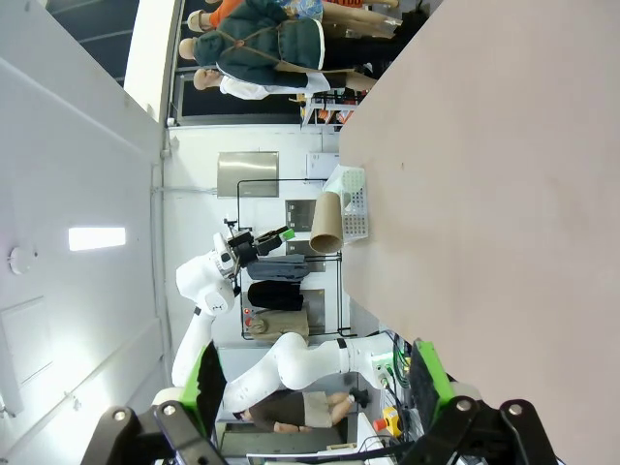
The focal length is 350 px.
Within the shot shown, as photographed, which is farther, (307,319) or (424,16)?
(307,319)

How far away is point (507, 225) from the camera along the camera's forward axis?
37.2 cm

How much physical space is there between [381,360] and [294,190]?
11.571ft

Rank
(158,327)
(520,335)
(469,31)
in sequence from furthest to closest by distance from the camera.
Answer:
(158,327) > (469,31) > (520,335)

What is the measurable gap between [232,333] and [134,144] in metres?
2.51

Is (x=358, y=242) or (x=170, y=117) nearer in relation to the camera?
(x=358, y=242)

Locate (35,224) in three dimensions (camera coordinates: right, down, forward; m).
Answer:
(-1.743, -0.140, 1.721)

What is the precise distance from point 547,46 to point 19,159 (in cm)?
235.7

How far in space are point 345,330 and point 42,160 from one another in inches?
154.90

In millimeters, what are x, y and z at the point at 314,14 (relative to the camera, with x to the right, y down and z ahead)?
(13, -1527, 1959)

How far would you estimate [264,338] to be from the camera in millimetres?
4147

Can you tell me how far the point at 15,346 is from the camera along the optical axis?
1.41 meters

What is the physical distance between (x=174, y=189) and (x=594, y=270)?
447.0 centimetres

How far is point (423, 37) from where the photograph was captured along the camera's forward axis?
524 mm

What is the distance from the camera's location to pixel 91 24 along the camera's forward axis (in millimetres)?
3080

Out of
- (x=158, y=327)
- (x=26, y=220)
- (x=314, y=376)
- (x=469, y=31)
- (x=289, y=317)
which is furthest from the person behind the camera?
(x=289, y=317)

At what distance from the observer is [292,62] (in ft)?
6.21

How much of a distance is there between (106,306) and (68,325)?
607mm

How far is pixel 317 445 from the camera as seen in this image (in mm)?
4902

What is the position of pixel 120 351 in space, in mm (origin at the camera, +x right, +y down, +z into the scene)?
(-1776, 969, 2823)

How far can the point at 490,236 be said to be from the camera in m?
0.41

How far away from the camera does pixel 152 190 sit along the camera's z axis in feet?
12.61

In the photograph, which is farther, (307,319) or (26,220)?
(307,319)
